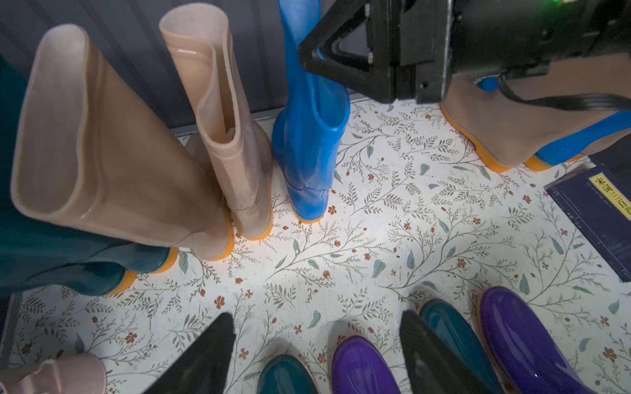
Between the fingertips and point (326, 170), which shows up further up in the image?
Point (326, 170)
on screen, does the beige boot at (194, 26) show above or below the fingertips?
Above
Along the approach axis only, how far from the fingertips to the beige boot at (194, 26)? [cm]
Around 18.1 cm
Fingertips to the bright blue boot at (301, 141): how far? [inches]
Around 6.3 in
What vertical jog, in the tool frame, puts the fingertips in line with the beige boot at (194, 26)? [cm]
12.6 cm up
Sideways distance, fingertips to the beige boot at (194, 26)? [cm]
11.0 cm to the left
